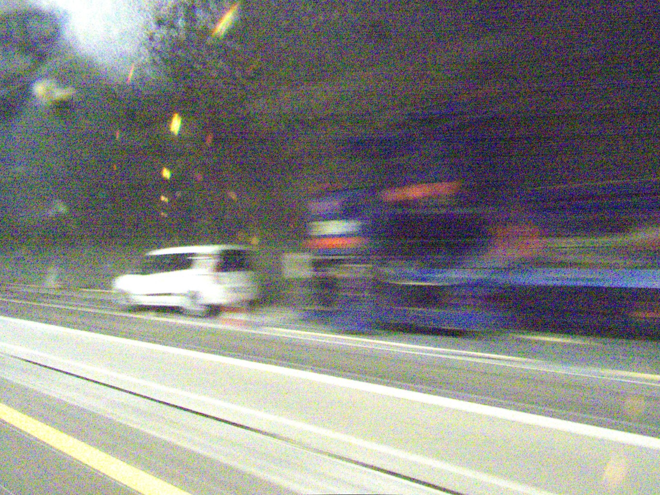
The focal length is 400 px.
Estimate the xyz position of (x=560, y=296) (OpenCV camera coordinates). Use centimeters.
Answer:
(443, 90, 752)

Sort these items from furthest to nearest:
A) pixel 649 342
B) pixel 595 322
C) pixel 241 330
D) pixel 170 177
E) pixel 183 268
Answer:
pixel 170 177 → pixel 183 268 → pixel 241 330 → pixel 595 322 → pixel 649 342

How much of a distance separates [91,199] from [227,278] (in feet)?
39.6

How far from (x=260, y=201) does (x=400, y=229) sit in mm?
5742

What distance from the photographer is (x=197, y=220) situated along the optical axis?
15.8 meters

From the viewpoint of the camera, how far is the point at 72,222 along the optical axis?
836 inches

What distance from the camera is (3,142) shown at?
61.8 feet

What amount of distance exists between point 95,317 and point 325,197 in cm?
673

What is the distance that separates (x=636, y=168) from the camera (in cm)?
783

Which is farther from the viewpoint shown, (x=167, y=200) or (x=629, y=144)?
(x=167, y=200)

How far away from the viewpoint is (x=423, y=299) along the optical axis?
867 cm

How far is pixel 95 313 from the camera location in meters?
11.5

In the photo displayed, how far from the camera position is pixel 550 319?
309 inches

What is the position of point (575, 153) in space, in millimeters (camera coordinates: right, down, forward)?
(5162, -1906, 8280)

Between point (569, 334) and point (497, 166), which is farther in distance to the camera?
point (497, 166)

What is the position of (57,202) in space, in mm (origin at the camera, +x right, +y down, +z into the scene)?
(-13546, -2128, 21034)

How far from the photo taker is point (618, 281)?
20.0 feet

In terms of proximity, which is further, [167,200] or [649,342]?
[167,200]

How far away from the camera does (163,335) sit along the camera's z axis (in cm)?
814

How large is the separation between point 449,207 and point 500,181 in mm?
1915

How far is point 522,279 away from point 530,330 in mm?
1793

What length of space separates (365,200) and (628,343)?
18.1 ft

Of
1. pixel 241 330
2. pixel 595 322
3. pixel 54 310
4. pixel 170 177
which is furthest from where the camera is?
pixel 170 177
